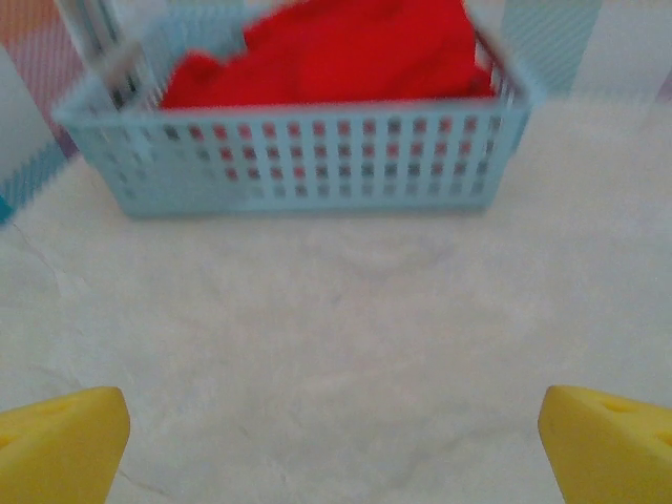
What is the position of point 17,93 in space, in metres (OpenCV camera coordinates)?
(-0.287, -0.146, 0.374)

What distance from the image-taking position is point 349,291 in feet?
0.81

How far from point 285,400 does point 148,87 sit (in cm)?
27.8

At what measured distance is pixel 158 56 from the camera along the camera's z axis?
0.36m

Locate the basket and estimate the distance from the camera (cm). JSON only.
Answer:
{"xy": [315, 156], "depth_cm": 26.3}

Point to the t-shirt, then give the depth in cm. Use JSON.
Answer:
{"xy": [347, 53], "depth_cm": 27.7}

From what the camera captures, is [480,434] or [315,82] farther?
[315,82]

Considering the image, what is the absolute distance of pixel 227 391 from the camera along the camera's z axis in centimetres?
20.4

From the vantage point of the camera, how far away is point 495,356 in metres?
0.21

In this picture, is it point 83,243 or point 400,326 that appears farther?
point 83,243

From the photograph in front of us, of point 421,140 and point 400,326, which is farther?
point 421,140

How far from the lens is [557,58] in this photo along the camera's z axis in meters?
0.42

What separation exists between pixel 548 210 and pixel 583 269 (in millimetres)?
57

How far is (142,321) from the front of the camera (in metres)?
0.24

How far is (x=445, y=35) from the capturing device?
0.927ft

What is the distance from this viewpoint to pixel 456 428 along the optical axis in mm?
187

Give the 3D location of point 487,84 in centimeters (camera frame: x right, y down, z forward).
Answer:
(11.0, -11.8, 28.5)

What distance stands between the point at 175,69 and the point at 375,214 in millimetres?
224

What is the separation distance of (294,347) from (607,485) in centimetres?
16.4
